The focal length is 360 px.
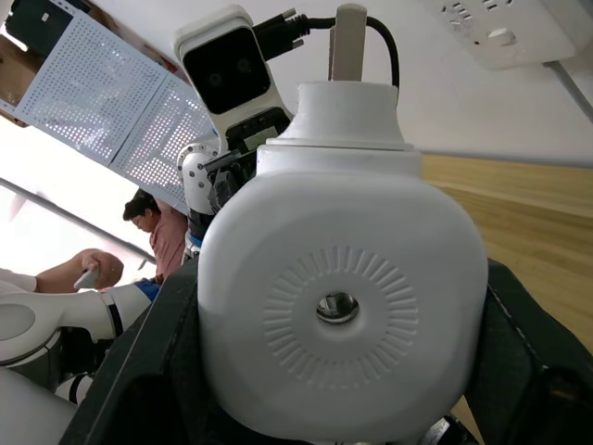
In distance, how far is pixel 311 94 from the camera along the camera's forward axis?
0.076 m

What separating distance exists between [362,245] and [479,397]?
0.041 metres

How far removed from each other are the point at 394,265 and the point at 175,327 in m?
0.042

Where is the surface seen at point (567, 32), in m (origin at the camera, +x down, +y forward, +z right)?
(-0.119, 0.224, 0.168)

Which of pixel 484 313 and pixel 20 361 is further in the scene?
pixel 20 361

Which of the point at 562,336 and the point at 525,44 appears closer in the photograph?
the point at 562,336

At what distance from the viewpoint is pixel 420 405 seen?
0.242 feet

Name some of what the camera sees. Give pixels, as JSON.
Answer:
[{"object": "person", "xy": [163, 232]}]

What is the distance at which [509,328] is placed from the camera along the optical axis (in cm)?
6.5

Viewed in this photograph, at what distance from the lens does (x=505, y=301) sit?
0.227 ft

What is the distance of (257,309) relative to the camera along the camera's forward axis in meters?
0.070

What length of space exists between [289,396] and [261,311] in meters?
0.019

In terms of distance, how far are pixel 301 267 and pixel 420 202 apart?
0.025 meters

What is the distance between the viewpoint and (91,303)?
325mm

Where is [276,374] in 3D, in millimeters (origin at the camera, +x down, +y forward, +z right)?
(30, 73, -4)

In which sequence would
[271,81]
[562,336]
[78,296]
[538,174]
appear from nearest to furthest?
1. [562,336]
2. [271,81]
3. [78,296]
4. [538,174]

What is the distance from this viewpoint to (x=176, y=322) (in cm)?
6.7

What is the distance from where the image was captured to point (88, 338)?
309mm
